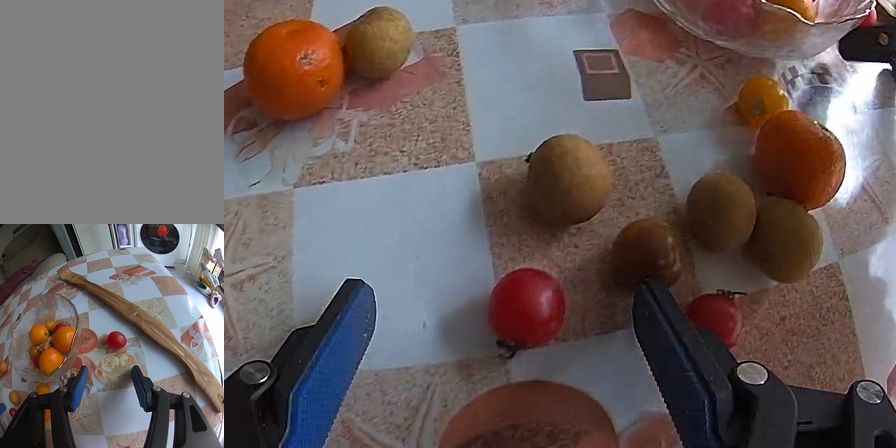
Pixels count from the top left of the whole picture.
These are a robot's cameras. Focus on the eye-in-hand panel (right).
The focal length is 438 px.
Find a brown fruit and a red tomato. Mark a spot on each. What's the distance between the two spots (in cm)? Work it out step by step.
Brown fruit: at (377, 42), depth: about 14.6 cm
Red tomato: at (526, 308), depth: about 11.0 cm
Offset across the image: about 9.6 cm
Depth offset = 14.6 - 11.0 = 3.6 cm
Total distance = sqrt(offset across the image^2 + depth offset^2) = sqrt(9.6^2 + 3.6^2) = 10.3 cm
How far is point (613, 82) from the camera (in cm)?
16.4
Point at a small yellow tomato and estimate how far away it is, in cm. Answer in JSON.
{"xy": [762, 99], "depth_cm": 14.4}
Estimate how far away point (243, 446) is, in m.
0.052
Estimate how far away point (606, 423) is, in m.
0.112
